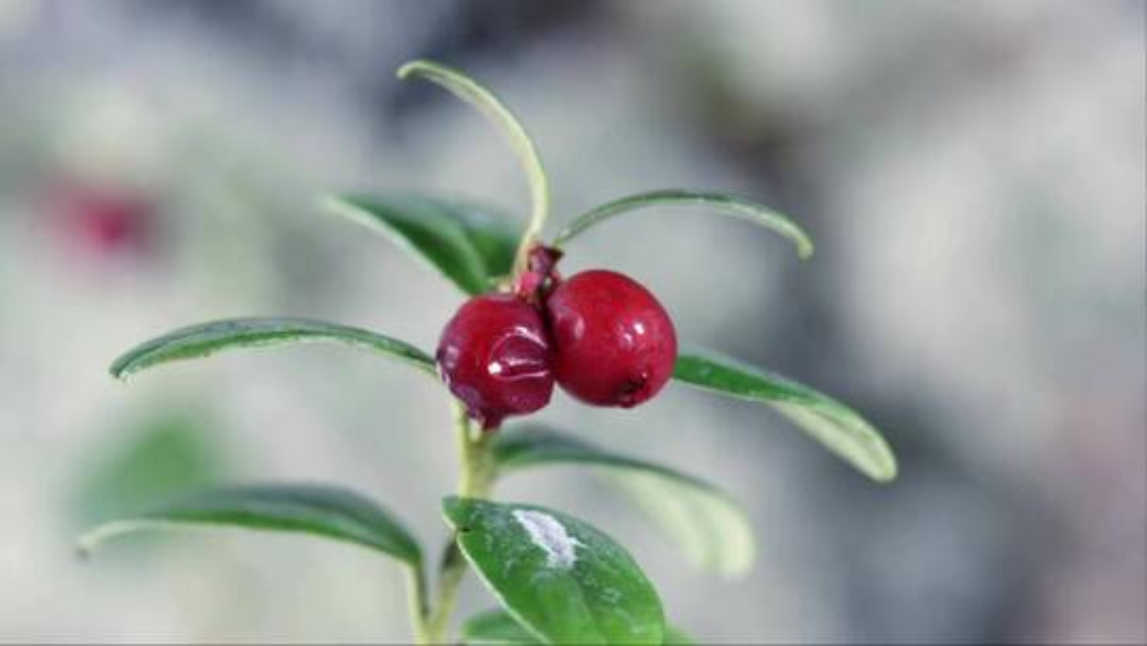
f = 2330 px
Of the red berry at (610, 338) and the green leaf at (275, 515), the one farther from the camera is the green leaf.
A ruler laid along the green leaf at (275, 515) would read about 0.021 metres.
